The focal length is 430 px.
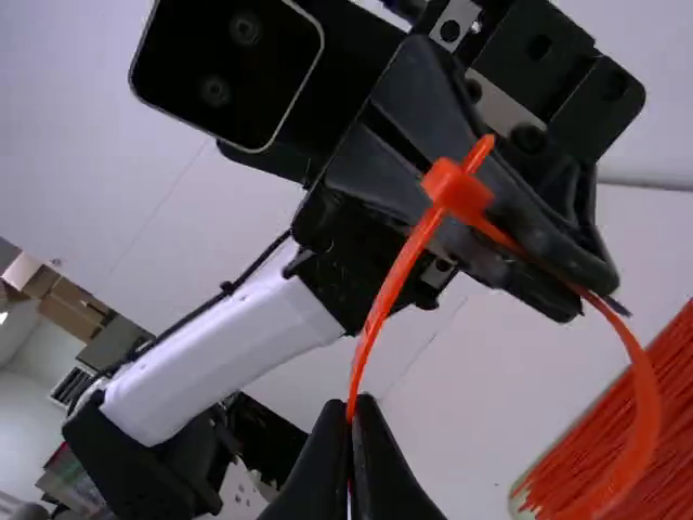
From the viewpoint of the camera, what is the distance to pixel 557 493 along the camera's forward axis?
1.583 ft

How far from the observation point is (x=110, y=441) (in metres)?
0.286

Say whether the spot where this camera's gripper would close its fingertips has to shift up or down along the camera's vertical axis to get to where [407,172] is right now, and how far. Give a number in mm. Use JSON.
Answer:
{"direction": "up", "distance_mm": 55}

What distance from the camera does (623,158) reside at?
2.294 ft

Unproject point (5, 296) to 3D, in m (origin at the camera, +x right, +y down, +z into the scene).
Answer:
(-2.276, 0.208, 2.796)

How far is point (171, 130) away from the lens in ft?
2.486

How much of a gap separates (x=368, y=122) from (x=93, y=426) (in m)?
0.281

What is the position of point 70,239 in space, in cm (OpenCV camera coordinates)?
(-51.6, -4.7, 78.4)

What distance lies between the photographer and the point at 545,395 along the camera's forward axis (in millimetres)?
586

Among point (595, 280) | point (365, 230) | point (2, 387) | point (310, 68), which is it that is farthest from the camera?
point (2, 387)

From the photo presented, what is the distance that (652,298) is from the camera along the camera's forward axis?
1.801ft

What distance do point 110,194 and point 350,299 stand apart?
0.706m

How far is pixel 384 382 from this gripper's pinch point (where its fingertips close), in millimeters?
863

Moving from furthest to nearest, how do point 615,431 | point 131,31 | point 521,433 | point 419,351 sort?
point 419,351
point 131,31
point 521,433
point 615,431

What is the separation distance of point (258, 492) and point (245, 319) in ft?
0.696

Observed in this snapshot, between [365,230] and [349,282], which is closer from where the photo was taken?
[365,230]

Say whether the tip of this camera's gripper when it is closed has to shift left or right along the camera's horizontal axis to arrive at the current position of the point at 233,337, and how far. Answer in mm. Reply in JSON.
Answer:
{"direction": "left", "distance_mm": 72}

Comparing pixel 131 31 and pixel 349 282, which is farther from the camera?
pixel 131 31

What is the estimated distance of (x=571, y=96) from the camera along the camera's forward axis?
0.119 meters

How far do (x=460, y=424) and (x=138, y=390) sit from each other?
0.543m

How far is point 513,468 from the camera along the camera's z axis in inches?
21.86

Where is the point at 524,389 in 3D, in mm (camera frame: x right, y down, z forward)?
(261, 184, 624)

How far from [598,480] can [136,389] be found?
0.472m

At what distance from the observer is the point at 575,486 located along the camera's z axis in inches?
18.52

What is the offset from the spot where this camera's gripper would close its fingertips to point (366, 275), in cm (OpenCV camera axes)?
(0.6, -3.1, 5.7)

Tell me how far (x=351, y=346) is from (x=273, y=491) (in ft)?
2.125

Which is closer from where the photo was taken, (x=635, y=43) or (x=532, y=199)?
(x=532, y=199)
